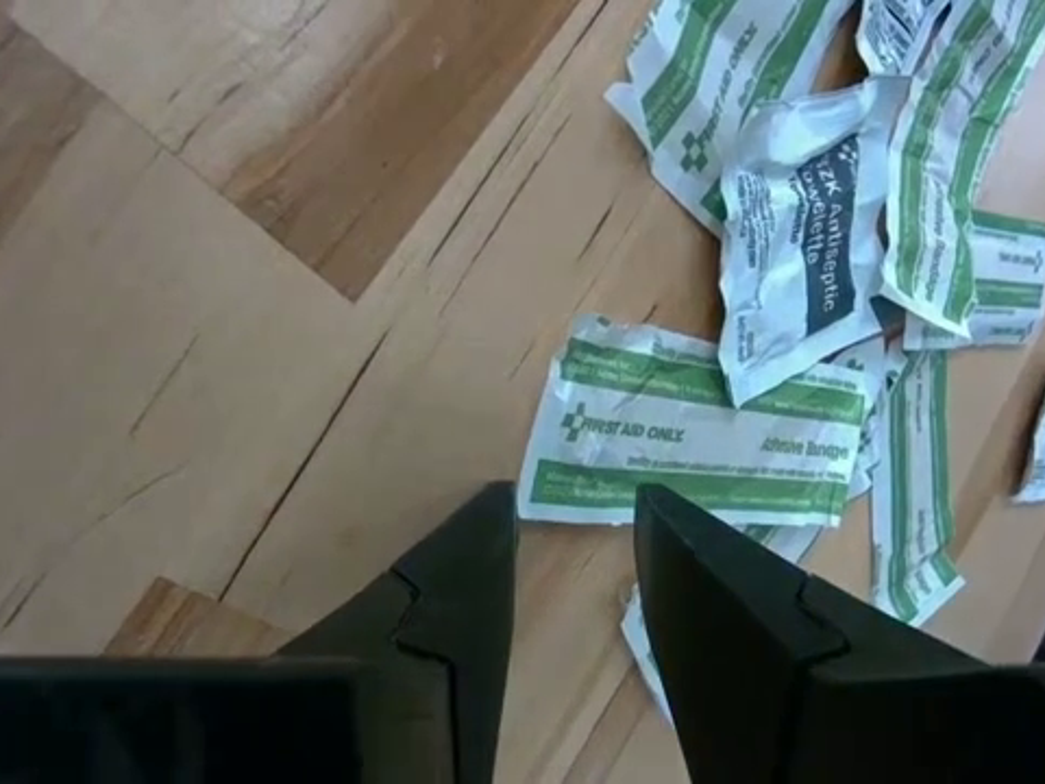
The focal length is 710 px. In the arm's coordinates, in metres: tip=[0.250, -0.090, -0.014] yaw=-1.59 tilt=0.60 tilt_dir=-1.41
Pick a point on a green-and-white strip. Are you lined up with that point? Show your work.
Green-and-white strip: at (710, 425)
Where the gripper would land if lowered straight down: (534, 500)
Gap right in the picture ≈ 0.041 m
Gap up in the picture ≈ 0.006 m
Picture right, in the arm's axes = (cos(yaw), sin(yaw)) = (cos(-1.59), sin(-1.59)) = (-0.019, -1.000)
Picture up, in the arm's axes = (-sin(yaw), cos(yaw)) = (1.000, -0.019)
Move = gap right * picture right + gap up * picture up = 0.041 * (-0.019, -1.000) + 0.006 * (1.000, -0.019) = (0.005, -0.041) m
Target = tip + move = (0.250, -0.090) + (0.005, -0.041) = (0.255, -0.131) m
Distance to move = sqrt(0.005^2 + (-0.041)^2) = 0.041 m
Lined up (within 0.02 m)? 0.041 >= 0.02, so no
